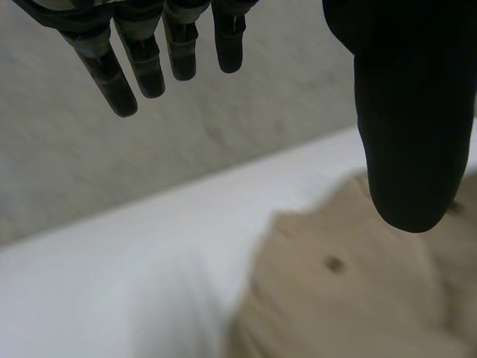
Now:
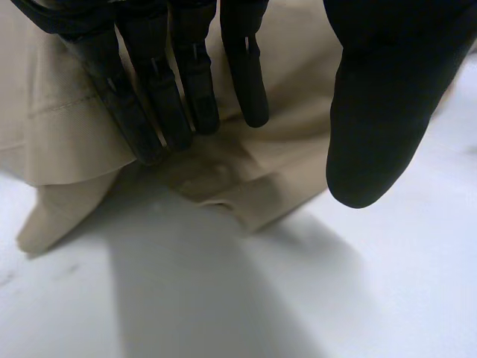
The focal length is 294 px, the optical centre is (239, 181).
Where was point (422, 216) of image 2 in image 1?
out of view
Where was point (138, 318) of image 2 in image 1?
out of view
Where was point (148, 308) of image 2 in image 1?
out of view
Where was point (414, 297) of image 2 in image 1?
out of view
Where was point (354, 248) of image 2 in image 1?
out of view
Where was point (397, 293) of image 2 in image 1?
out of view
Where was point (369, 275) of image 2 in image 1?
out of view
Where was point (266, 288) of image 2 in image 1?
out of view
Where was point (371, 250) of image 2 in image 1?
out of view
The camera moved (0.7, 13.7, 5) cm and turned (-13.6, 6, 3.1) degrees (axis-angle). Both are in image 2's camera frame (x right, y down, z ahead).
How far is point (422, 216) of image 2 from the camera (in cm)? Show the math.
Match in image 1: out of view, so can't triangulate
Depth ≈ 28.6 cm
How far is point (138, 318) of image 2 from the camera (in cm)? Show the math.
Match in image 1: out of view, so can't triangulate
Depth ≈ 22.7 cm
